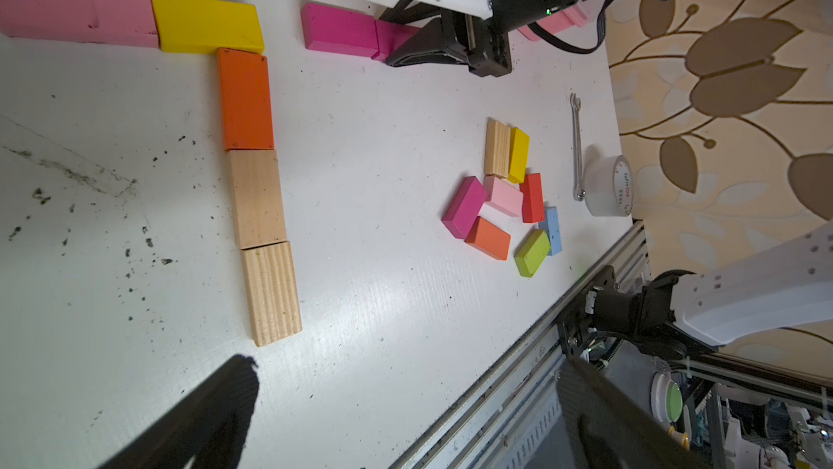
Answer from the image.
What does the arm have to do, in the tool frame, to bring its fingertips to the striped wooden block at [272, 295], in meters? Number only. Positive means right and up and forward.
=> (-0.091, -0.063, +0.095)
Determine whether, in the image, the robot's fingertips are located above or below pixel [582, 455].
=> Above
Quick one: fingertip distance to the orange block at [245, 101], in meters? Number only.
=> 0.186
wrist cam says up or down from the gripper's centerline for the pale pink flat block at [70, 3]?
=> up
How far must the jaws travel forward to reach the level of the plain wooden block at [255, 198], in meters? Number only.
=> 0.120
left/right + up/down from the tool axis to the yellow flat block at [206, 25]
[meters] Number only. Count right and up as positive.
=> (-0.126, +0.087)
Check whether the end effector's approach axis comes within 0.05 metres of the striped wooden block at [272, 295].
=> No
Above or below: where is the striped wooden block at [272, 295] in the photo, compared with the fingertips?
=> Above
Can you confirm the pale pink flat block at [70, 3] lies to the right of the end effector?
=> No
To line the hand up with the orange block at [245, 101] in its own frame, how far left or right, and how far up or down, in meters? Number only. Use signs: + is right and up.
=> (-0.107, +0.045)
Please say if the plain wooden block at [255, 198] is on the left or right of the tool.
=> left
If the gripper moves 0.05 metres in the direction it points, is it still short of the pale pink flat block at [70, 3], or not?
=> Yes
